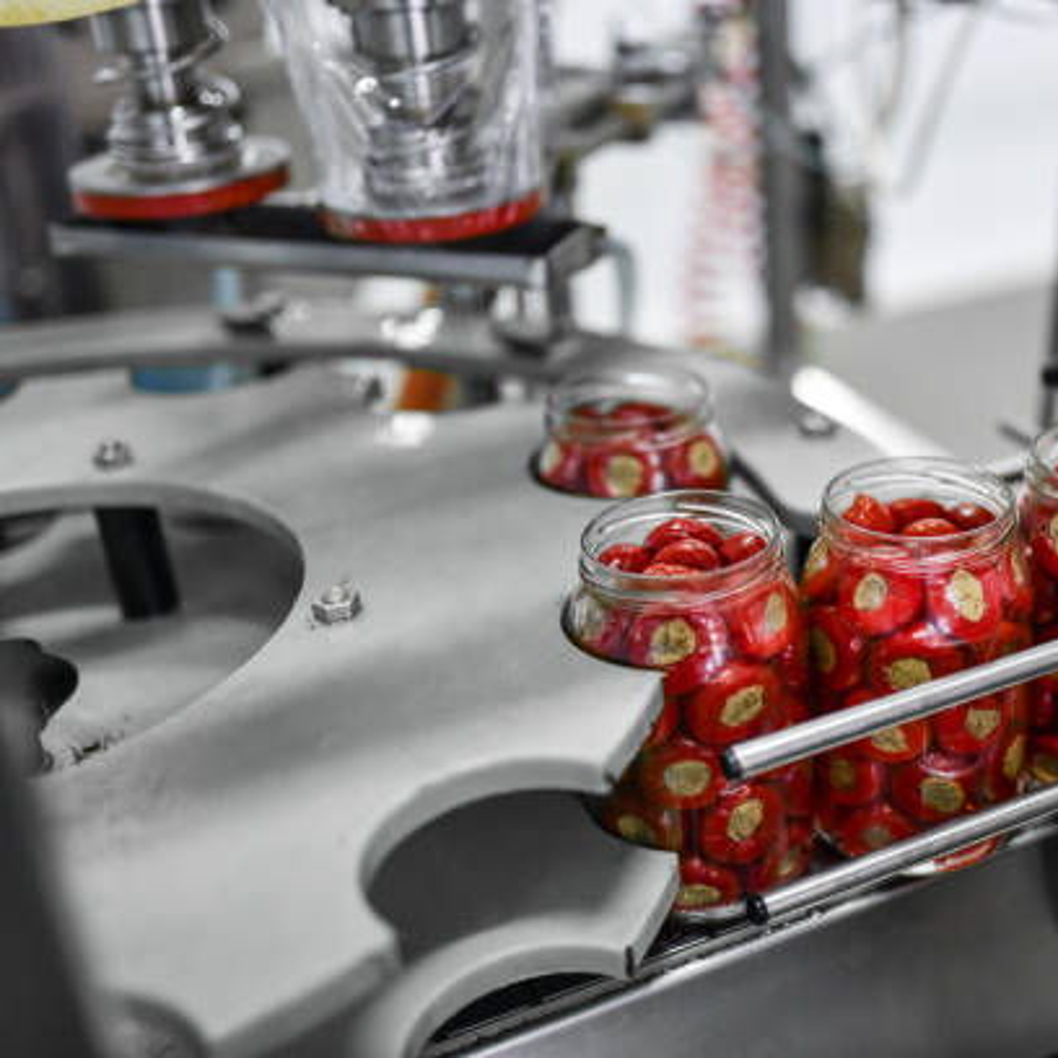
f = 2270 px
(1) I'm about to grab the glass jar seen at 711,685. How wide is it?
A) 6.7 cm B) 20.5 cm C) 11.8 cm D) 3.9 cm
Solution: A
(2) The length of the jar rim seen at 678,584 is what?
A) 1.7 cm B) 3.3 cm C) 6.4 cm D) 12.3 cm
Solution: C
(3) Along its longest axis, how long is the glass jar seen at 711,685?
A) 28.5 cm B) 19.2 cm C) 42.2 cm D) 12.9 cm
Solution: D
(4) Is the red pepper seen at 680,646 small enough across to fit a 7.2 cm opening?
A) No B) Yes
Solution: B
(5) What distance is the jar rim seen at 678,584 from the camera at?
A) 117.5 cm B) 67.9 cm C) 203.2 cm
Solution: B
